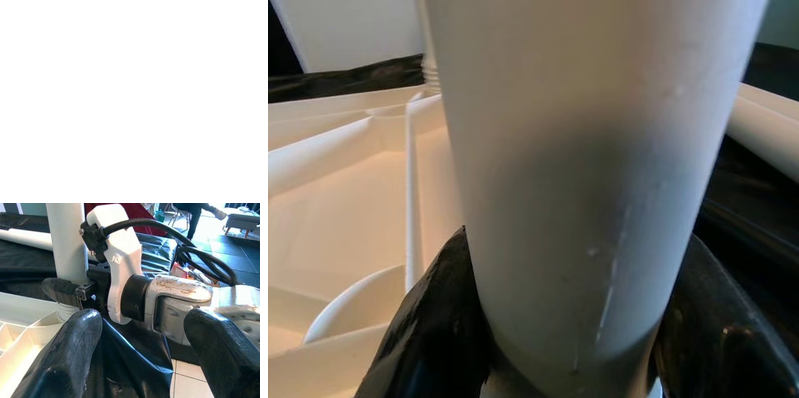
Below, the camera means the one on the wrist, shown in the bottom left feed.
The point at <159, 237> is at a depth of 56.7 centimeters.
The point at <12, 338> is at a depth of 20.9 centimeters.
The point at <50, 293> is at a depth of 21.6 centimeters.
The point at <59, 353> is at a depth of 6.1 centimeters.
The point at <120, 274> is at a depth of 17.2 centimeters.
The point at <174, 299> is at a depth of 16.5 centimeters.
